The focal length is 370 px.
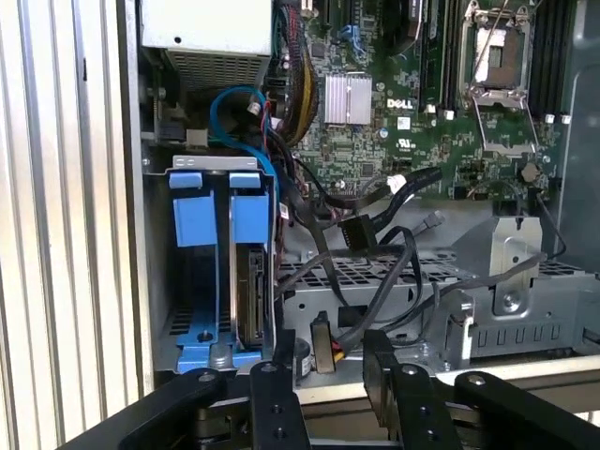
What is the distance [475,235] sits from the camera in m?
0.323

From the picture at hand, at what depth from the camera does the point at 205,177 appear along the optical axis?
0.204 metres

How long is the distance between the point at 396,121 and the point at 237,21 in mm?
213

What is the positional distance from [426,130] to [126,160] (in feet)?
0.932

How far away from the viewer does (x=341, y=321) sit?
287mm

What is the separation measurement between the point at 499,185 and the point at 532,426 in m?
0.351

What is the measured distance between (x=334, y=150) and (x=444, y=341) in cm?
18.9

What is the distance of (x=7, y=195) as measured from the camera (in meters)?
0.319

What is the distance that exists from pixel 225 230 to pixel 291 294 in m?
0.081

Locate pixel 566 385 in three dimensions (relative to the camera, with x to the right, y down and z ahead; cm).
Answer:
(18.2, 10.7, 25.1)

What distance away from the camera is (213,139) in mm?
253

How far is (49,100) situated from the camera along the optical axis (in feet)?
1.036

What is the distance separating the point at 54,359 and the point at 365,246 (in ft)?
1.127

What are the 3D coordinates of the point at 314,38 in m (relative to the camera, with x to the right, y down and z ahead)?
(0.012, -0.169, 0.327)

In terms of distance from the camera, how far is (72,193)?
0.330 metres

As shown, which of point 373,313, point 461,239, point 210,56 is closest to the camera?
point 210,56

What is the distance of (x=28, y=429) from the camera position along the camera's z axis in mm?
351

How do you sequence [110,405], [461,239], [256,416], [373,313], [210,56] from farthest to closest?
[110,405], [461,239], [373,313], [210,56], [256,416]

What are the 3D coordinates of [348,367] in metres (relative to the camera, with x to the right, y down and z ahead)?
(0.031, 0.088, 0.238)

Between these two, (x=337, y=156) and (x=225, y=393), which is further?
(x=337, y=156)

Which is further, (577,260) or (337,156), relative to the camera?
(577,260)

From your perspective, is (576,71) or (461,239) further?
(576,71)

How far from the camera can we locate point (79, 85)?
1.046 ft
